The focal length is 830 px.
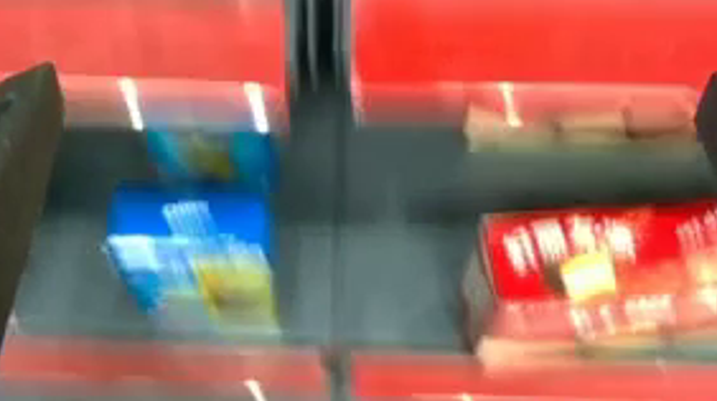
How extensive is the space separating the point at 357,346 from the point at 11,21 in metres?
0.353

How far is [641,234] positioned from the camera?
1.548 ft

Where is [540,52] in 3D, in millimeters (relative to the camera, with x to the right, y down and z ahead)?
(52, -43, 239)

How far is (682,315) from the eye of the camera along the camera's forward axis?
0.503 m

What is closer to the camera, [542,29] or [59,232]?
[542,29]

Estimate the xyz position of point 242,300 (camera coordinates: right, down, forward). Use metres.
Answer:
(-0.071, 0.060, 0.510)

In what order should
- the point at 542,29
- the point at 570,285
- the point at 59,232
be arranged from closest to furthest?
1. the point at 542,29
2. the point at 570,285
3. the point at 59,232

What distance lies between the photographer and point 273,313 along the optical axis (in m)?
0.537

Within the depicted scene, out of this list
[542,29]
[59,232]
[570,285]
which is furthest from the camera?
[59,232]

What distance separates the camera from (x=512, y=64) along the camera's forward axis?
9.51 inches

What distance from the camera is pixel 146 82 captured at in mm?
246

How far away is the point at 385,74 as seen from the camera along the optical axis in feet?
0.801

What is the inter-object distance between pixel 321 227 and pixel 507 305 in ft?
0.550

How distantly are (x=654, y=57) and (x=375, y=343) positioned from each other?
1.117 ft

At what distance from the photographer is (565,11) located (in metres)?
0.232

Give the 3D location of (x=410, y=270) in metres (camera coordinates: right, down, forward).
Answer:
(0.034, 0.046, 0.563)

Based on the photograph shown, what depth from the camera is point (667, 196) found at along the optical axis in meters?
0.587

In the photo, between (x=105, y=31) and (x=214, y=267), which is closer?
(x=105, y=31)

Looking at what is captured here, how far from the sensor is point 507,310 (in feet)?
1.493

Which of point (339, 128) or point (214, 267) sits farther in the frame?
point (339, 128)

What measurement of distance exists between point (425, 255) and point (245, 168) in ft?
0.445

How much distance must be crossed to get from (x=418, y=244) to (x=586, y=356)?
0.420 feet

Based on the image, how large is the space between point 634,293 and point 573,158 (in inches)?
6.23
